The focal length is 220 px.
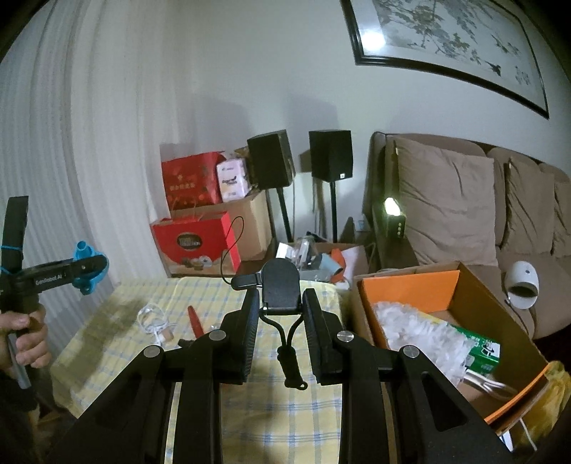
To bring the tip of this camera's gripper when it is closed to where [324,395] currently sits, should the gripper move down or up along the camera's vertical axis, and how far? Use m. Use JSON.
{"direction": "down", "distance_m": 0.171}

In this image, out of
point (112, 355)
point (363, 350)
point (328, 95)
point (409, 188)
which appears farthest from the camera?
point (328, 95)

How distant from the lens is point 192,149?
107.8cm

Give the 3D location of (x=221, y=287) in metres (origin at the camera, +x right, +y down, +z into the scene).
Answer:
(-0.133, 0.116, 0.478)

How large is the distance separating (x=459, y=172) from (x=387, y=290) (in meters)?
0.753

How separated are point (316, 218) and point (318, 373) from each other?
116.0 cm

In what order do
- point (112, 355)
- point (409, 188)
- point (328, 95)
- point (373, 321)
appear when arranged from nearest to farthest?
point (373, 321) → point (112, 355) → point (409, 188) → point (328, 95)

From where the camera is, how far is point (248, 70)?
3.011 ft

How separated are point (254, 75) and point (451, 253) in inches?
48.98

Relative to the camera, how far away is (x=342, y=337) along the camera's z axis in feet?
0.250

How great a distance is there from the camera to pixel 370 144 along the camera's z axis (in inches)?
38.41

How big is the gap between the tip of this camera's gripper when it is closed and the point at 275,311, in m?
0.015

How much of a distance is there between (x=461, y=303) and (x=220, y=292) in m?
0.524

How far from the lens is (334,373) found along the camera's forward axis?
2.54 inches

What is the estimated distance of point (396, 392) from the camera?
5.5 cm

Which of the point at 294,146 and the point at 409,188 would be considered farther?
the point at 294,146

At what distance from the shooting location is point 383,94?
2.770 feet

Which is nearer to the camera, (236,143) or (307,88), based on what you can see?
(307,88)

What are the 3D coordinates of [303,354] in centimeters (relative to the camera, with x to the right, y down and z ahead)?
(3.5, 17.9, 29.7)

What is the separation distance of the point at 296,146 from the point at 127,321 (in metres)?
1.039

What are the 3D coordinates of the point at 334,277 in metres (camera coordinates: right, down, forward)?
(0.189, 0.140, 0.734)

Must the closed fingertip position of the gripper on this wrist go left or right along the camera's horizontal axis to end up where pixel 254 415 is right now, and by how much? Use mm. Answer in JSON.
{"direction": "left", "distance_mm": 34}

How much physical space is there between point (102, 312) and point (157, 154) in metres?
0.631

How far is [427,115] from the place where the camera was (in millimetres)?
822

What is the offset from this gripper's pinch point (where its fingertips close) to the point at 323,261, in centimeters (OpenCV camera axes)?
(15.5, 5.1, 64.3)

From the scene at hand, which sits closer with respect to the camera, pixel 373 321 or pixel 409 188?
pixel 373 321

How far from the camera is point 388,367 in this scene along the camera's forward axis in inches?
2.48
